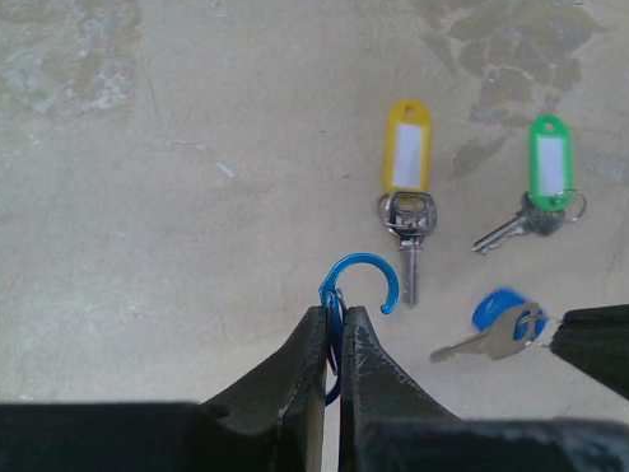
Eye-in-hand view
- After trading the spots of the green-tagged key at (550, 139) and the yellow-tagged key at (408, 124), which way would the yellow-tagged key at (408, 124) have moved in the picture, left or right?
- Right
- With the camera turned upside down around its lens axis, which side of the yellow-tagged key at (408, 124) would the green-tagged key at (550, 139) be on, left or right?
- Left
